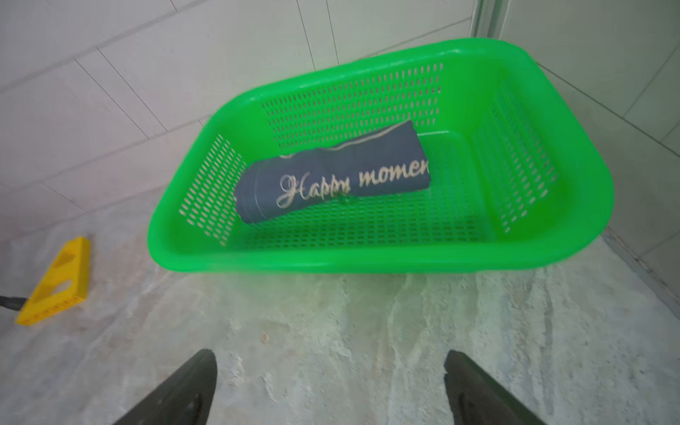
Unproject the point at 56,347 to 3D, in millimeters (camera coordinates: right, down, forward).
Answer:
(-381, 164, 328)

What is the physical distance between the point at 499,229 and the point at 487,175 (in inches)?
2.45

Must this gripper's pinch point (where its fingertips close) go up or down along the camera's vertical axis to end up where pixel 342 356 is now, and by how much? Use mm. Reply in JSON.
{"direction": "down", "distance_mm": 70}

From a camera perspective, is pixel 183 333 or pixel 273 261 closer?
pixel 273 261

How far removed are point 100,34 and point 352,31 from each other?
34.3cm

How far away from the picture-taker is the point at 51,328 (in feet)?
1.151

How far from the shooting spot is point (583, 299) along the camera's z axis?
202 mm

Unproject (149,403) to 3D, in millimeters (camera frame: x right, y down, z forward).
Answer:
(-49, 46, 64)

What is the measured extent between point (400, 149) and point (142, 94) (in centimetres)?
40.8

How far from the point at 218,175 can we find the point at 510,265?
12.99 inches

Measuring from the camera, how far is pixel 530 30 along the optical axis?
11.87 inches

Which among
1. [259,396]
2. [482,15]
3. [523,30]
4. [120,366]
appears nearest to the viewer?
[259,396]

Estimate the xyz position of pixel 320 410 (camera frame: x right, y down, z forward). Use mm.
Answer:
(-10, 156, 209)

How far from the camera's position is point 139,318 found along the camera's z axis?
12.42 inches

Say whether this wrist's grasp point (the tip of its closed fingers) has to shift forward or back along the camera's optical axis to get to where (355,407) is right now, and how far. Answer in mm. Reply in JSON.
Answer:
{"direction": "forward", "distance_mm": 108}

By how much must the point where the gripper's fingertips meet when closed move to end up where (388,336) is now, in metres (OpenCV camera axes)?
(0.053, 0.052, 0.130)

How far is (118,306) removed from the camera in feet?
1.105

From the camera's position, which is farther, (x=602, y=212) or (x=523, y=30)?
(x=523, y=30)

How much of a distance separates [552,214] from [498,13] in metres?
0.326

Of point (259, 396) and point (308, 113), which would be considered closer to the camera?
point (259, 396)

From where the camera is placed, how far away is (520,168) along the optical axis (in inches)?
8.46

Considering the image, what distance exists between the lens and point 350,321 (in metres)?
0.241

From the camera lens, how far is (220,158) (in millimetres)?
332

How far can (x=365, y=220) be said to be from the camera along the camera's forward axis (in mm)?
296

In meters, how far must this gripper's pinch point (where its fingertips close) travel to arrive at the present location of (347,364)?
0.148

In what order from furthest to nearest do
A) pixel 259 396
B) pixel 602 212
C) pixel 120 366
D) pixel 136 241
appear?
1. pixel 136 241
2. pixel 120 366
3. pixel 259 396
4. pixel 602 212

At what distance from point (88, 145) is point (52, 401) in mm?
367
